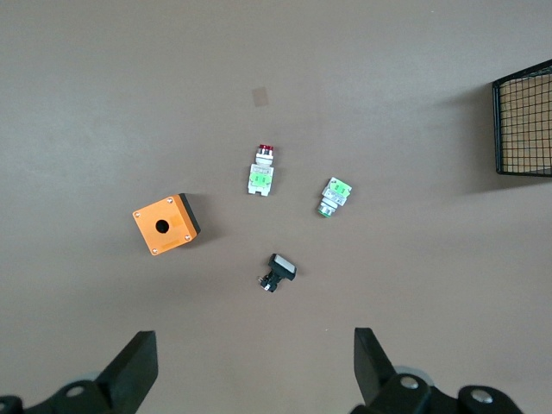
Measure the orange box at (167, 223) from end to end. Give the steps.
Actual size ≈ 8.5 cm
Endpoints: (142, 235), (192, 213)
Apparent size = √((192 − 142)² + (235 − 213)²) = 55 px
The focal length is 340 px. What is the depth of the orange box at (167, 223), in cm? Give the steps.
Depth = focal length × actual size ÷ apparent size = 340 × 8.5 ÷ 55 = 52.5 cm
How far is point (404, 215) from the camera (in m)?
0.587
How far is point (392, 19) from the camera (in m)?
0.538
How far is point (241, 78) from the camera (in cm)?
55.2
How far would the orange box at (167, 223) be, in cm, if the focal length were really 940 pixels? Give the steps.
Depth = focal length × actual size ÷ apparent size = 940 × 8.5 ÷ 55 = 145.3 cm
